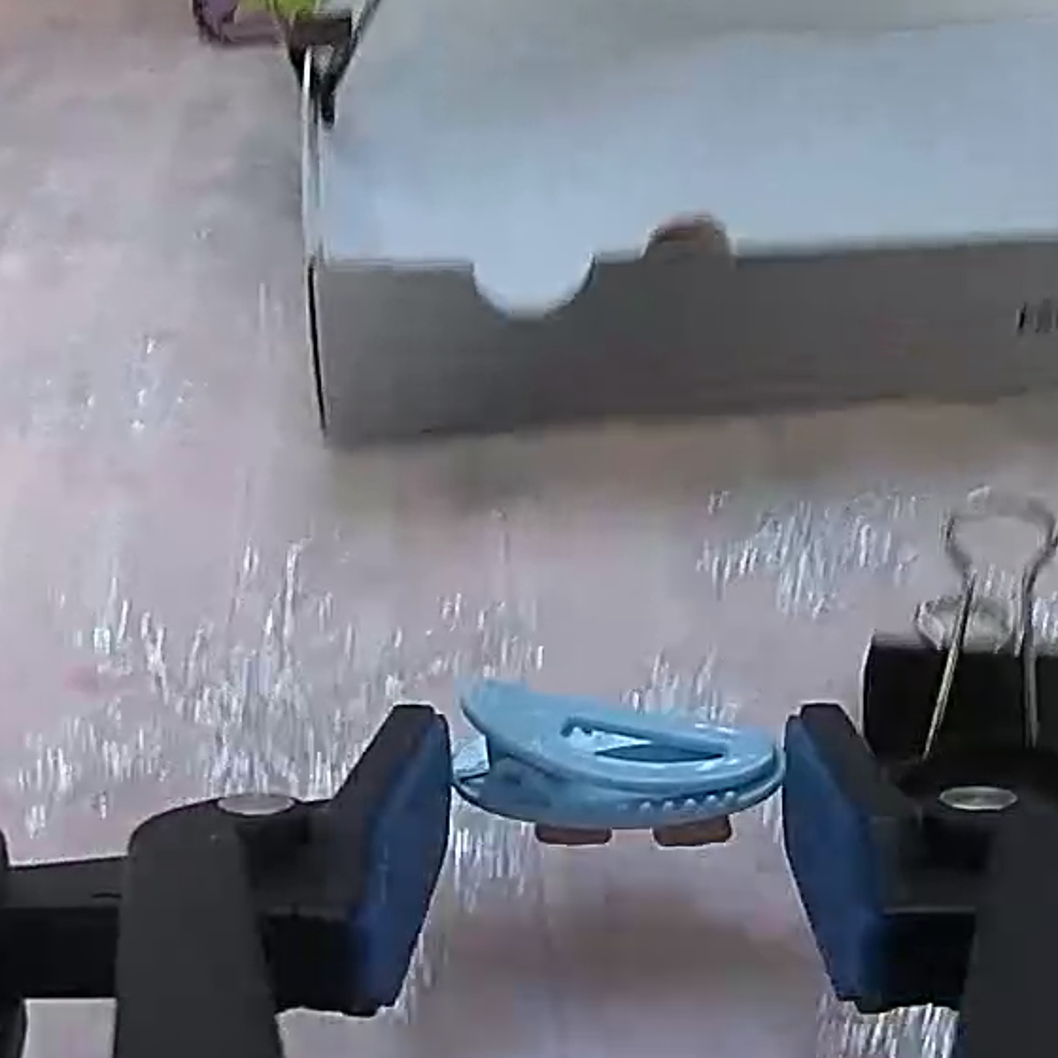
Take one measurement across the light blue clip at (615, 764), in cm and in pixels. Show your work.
True size ≈ 1.5 cm
Opposite edges: (600, 839), (627, 707)
Apparent size = √((627 − 600)² + (839 − 707)²) = 135 px
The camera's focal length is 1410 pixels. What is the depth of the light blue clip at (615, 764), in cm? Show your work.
Depth = focal length × true size ÷ apparent size = 1410 × 1.5 ÷ 135 = 15.7 cm
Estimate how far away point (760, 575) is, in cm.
22.4
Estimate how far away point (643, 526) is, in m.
0.235
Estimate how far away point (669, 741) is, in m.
0.150
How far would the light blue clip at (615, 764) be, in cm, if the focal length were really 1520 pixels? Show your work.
Depth = focal length × true size ÷ apparent size = 1520 × 1.5 ÷ 135 = 16.9 cm
